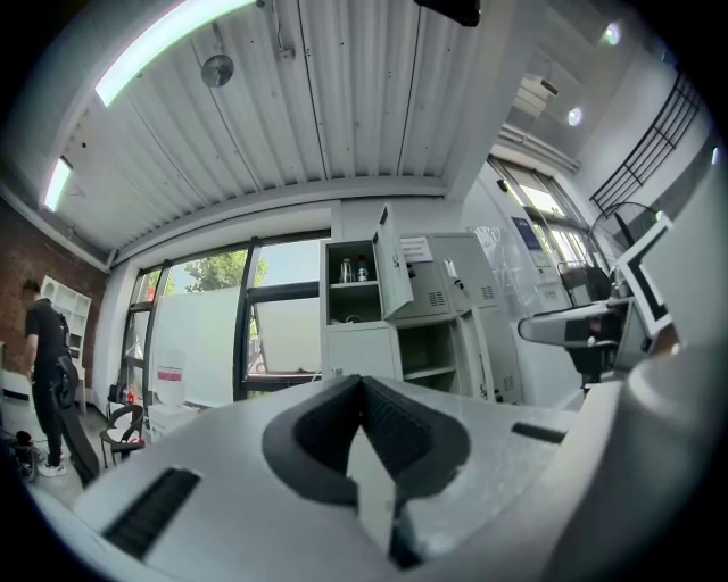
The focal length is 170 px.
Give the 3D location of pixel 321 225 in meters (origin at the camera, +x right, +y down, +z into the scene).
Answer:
(-0.424, -0.690, 1.722)

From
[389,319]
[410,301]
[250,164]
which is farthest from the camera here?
[250,164]

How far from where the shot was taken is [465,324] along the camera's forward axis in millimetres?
550

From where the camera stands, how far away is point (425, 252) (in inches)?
32.12

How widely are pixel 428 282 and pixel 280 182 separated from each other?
1.674m

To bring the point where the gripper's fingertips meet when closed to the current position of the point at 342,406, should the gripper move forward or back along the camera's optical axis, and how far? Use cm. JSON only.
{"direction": "back", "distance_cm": 2.6}

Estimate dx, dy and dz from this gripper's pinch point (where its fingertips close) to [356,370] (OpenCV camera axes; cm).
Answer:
(-2.7, 25.5, 51.8)

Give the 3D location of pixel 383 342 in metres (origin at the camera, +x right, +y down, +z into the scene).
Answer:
(0.090, 0.210, 0.666)

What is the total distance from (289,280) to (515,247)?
1.959 m

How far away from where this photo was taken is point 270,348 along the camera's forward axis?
1.469 metres

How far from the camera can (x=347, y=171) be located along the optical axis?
1.455 m

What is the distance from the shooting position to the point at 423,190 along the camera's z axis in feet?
5.001

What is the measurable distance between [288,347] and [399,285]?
1341mm

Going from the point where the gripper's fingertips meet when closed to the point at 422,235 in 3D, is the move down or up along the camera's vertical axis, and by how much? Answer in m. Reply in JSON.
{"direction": "up", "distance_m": 0.345}

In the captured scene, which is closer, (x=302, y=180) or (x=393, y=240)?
(x=393, y=240)

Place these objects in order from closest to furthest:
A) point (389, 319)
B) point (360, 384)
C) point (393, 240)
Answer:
point (360, 384), point (393, 240), point (389, 319)

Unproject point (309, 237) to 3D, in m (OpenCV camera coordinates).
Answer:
(-0.561, -0.586, 1.779)

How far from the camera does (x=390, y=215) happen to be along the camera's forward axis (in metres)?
0.606

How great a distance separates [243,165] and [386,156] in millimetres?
1318

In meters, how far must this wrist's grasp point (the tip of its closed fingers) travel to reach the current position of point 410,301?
0.400

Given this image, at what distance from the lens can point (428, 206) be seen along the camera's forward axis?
5.087 ft

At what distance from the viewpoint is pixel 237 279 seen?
164.2cm

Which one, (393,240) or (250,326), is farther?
(250,326)

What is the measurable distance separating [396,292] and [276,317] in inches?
53.83

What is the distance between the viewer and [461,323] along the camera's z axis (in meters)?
0.566

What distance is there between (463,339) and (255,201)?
78.32 inches

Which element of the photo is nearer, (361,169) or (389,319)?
(389,319)
